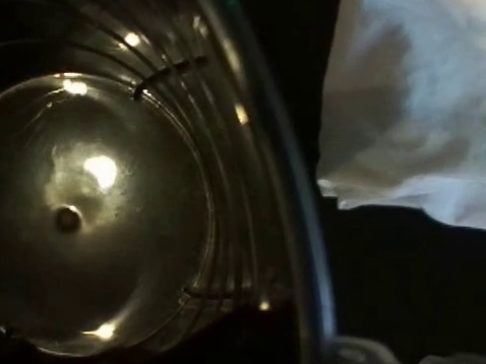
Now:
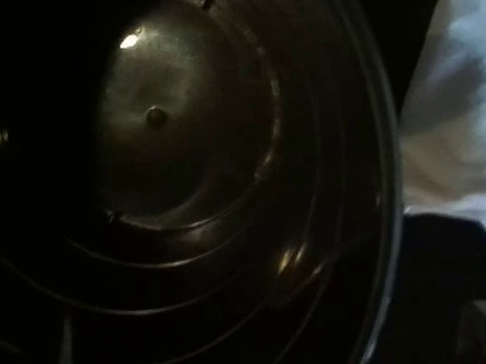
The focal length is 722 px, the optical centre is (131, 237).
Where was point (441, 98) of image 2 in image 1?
[364, 74]
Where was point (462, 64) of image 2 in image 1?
[382, 34]
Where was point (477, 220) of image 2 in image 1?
[419, 207]
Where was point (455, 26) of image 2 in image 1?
out of view
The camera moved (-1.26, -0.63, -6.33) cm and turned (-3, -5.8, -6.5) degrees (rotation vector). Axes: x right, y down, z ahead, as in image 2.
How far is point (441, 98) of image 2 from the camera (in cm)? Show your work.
Match in image 1: (364, 74)
Lens distortion: small
Without the rotation = (364, 74) rotated by (3, 5.8, 6.5) degrees = (472, 60)
Disparity in y = 60 − 98 = -38 px
Pixels from centre = 60 − 237 = -177 px
Depth = (focal length × move down − pixels from centre × move ahead) / disparity = (722 × (-0.63) − (-177) × (-6.33)) / (-38) = (-454.86 − 1120.41) / (-38) = -1575.27 / (-38) = 41.5 cm
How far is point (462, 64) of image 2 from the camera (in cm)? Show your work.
Match in image 1: (382, 34)
Lens distortion: small
Without the rotation = (382, 34) rotated by (3, 5.8, 6.5) degrees = (497, 19)
Disparity in y = 19 − 64 = -45 px
Pixels from centre = 19 − 237 = -218 px
Depth = (focal length × move down − pixels from centre × move ahead) / disparity = (722 × (-0.63) − (-218) × (-6.33)) / (-45) = (-454.86 − 1379.94) / (-45) = -1834.8 / (-45) = 40.8 cm
